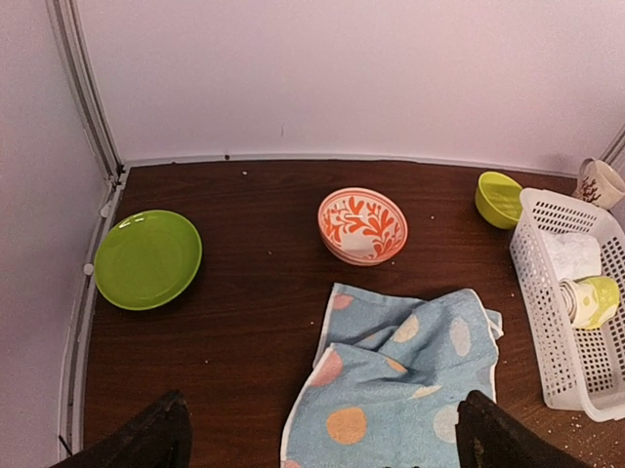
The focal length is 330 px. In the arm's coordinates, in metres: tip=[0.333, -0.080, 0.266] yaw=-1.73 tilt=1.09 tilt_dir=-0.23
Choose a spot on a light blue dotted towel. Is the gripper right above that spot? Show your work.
Light blue dotted towel: pixel (397, 361)
Spot straight below the gripper: (290, 446)
Gap right in the image ≈ 0.115 m
Gap up in the image ≈ 0.095 m
Image right, in the arm's axes = (cos(yaw), sin(yaw)) = (cos(-1.73), sin(-1.73)) = (-0.159, -0.987)
Image up, in the arm's axes = (-sin(yaw), cos(yaw)) = (0.987, -0.159)
Move = gap right × image right + gap up × image up = 0.115 × (-0.159, -0.987) + 0.095 × (0.987, -0.159) = (0.075, -0.129) m
Goal = tip + move = (0.333, -0.080) + (0.075, -0.129) = (0.408, -0.209) m
Distance to move = √(0.075² + (-0.129)²) = 0.149 m
Lined up (within 0.02 m)? 0.149 ≥ 0.02, so no
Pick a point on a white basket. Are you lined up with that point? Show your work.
White basket: pixel (571, 370)
Spot straight below the gripper: (290, 446)
Gap right in the image ≈ 0.316 m
Gap up in the image ≈ 0.049 m
Image right, in the arm's axes = (cos(yaw), sin(yaw)) = (cos(-1.73), sin(-1.73)) = (-0.159, -0.987)
Image up, in the arm's axes = (-sin(yaw), cos(yaw)) = (0.987, -0.159)
Move = gap right × image right + gap up × image up = 0.316 × (-0.159, -0.987) + 0.049 × (0.987, -0.159) = (-0.002, -0.320) m
Goal = tip + move = (0.333, -0.080) + (-0.002, -0.320) = (0.331, -0.400) m
Distance to move = √((-0.002)² + (-0.320)²) = 0.320 m
Lined up (within 0.02 m)? 0.320 ≥ 0.02, so no
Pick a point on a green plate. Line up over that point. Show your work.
Green plate: pixel (148, 257)
Spot straight below the gripper: (290, 446)
Gap right in the image ≈ -0.201 m
Gap up in the image ≈ 0.210 m
Image right, in the arm's axes = (cos(yaw), sin(yaw)) = (cos(-1.73), sin(-1.73)) = (-0.159, -0.987)
Image up, in the arm's axes = (-sin(yaw), cos(yaw)) = (0.987, -0.159)
Move = gap right × image right + gap up × image up = -0.201 × (-0.159, -0.987) + 0.210 × (0.987, -0.159) = (0.239, 0.165) m
Goal = tip + move = (0.333, -0.080) + (0.239, 0.165) = (0.572, 0.085) m
Distance to move = √(0.239² + 0.165²) = 0.290 m
Lined up already (within 0.02 m)? 0.290 ≥ 0.02, so no
